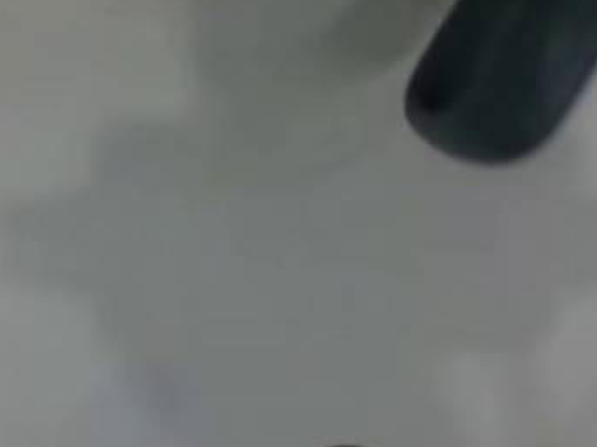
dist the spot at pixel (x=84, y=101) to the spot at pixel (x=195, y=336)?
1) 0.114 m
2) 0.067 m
2)
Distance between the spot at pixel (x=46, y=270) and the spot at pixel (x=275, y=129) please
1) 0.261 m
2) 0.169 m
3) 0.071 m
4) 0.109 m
3)
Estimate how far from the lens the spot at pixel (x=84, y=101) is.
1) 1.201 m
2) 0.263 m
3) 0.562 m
2)
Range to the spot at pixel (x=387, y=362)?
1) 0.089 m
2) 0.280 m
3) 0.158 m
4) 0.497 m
2)
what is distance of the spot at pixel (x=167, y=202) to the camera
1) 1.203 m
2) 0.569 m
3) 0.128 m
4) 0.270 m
4)
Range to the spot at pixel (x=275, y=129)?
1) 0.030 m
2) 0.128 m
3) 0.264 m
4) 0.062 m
3)
